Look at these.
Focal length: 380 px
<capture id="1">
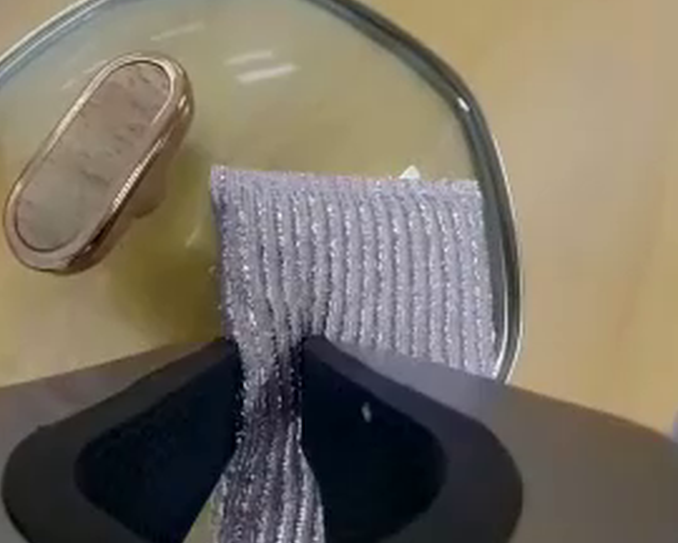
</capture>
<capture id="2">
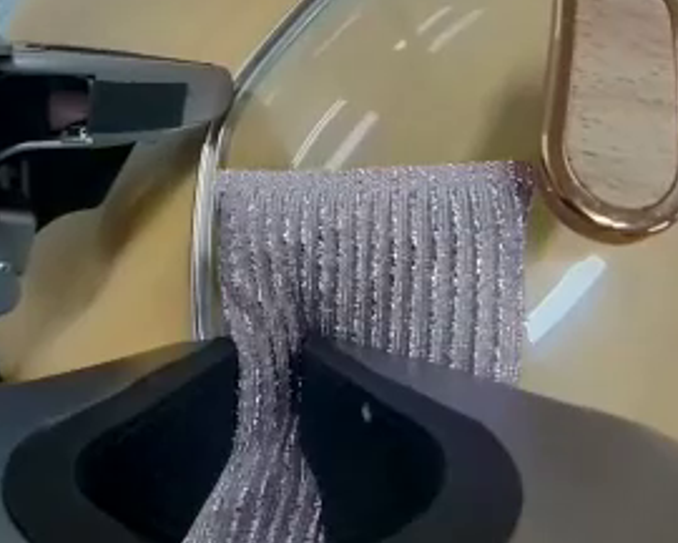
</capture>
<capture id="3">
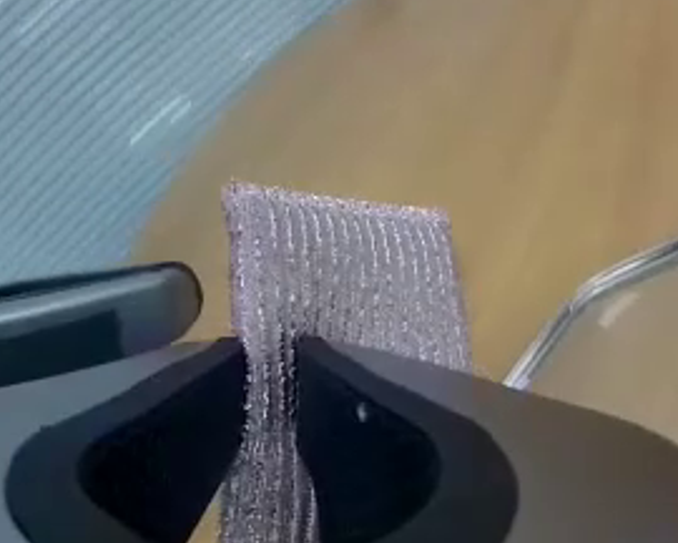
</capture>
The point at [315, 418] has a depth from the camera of 10.8cm.
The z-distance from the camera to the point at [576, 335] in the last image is 19.3cm.
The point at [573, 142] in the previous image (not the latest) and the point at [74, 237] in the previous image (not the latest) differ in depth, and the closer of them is the point at [573, 142] in the previous image (not the latest).
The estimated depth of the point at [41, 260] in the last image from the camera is 54.6cm.
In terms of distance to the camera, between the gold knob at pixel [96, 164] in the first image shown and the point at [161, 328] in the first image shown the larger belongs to the point at [161, 328] in the first image shown.
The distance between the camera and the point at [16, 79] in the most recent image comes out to 37.5cm.
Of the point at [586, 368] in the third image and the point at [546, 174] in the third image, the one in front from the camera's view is the point at [586, 368] in the third image.
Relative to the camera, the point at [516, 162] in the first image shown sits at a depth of 17.9cm.
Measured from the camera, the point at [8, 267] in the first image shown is 14.7cm away.
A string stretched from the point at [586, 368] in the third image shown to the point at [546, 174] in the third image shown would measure 12.7cm.
